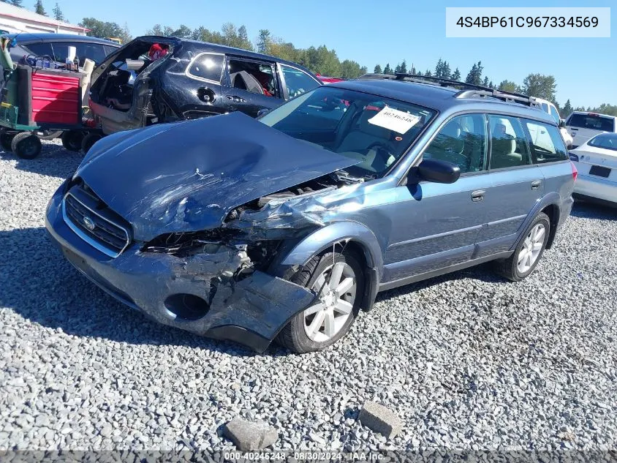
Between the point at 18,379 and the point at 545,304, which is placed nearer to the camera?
the point at 18,379

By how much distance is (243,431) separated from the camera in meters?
2.74

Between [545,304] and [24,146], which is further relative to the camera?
[24,146]

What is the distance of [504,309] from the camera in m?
5.11

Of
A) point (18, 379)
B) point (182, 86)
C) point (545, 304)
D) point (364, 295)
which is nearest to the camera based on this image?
point (18, 379)

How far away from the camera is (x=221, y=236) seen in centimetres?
326

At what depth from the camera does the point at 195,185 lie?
3402 mm

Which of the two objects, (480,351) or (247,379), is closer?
(247,379)

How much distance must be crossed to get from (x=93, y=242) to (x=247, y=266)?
0.99m

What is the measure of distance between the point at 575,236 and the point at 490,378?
5.79 m

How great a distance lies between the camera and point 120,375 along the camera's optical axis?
10.1 ft

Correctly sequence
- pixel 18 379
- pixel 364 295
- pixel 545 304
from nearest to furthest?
pixel 18 379, pixel 364 295, pixel 545 304

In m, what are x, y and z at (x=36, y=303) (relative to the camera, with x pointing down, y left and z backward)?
(0.49, 1.83, -3.62)

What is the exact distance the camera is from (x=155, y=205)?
3.24m

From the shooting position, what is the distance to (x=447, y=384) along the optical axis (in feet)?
12.0

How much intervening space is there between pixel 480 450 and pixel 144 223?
235 cm

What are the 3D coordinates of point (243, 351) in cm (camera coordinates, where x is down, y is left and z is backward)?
(79, 43, -354)

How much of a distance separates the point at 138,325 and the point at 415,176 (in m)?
2.25

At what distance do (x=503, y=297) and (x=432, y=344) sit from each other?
5.39 feet

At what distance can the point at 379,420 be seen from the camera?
9.87ft

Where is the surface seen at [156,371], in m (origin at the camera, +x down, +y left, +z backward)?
(0.82, 0.89, -3.18)

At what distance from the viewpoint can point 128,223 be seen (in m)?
3.25

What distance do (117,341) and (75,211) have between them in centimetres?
93
